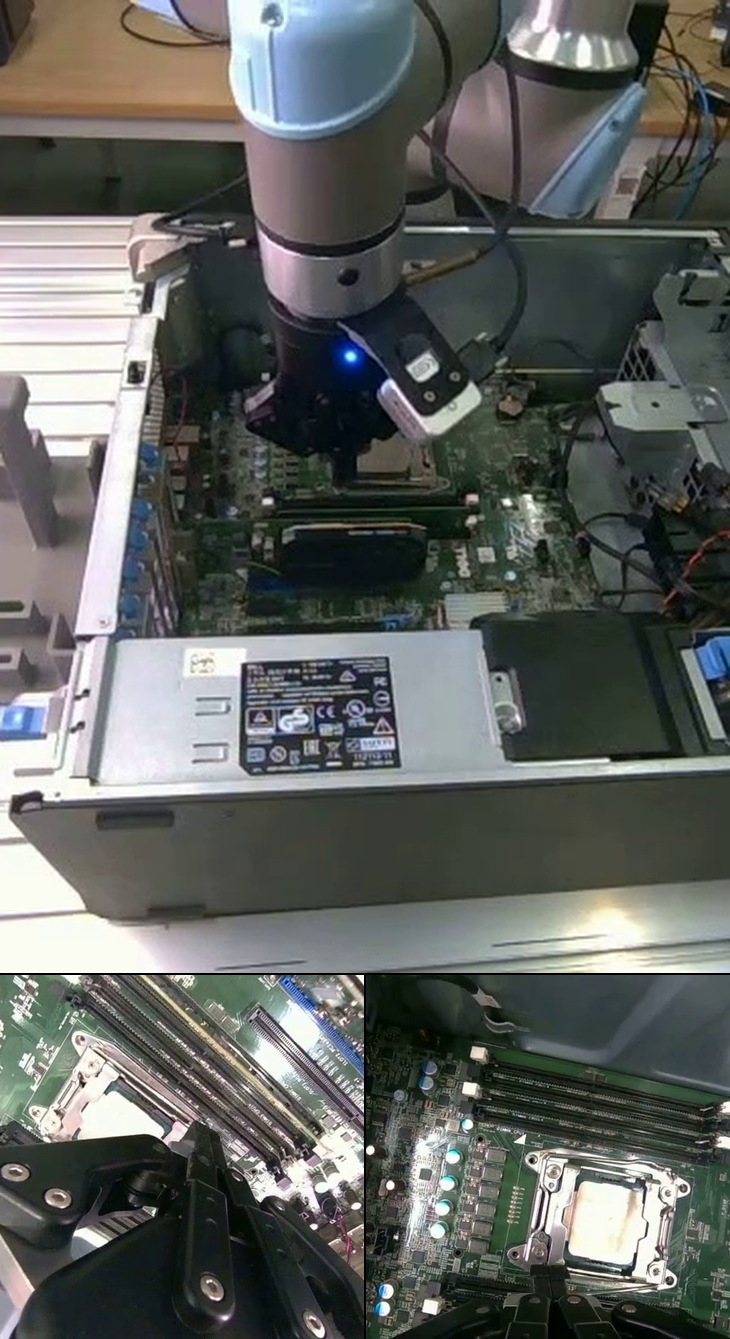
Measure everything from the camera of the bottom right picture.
**The cpu at [606, 1220] — depth?
A: 183 mm B: 262 mm C: 128 mm**
A

**The surface at [665, 1052] — depth?
A: 169 mm B: 91 mm**
A

**The surface at [450, 1213] — depth?
A: 38 mm B: 18 mm C: 178 mm D: 82 mm**
C

**The surface at [579, 1068] — depth?
A: 196 mm B: 96 mm**
A

